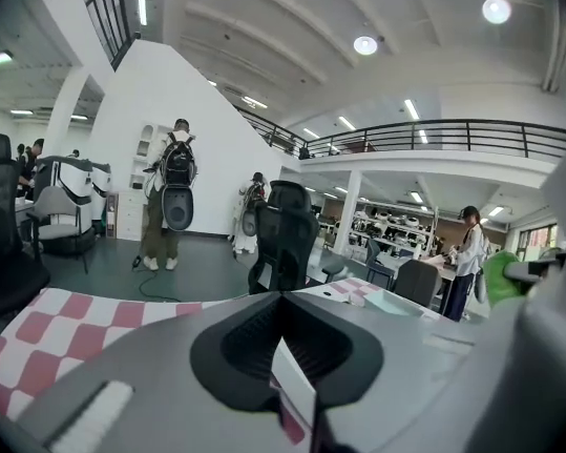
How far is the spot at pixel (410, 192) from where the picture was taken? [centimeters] The spot at pixel (410, 192) sits about 430.0 centimeters away.
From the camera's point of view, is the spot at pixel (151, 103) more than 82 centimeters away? yes
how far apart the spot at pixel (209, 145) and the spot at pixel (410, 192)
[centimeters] Just about 585.1 centimeters.
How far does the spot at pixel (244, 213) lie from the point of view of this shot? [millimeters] I'd estimate 2403 millimeters.
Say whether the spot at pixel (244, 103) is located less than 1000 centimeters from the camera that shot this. yes
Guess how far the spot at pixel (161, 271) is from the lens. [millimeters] The spot at pixel (161, 271) sits about 1512 millimeters away.
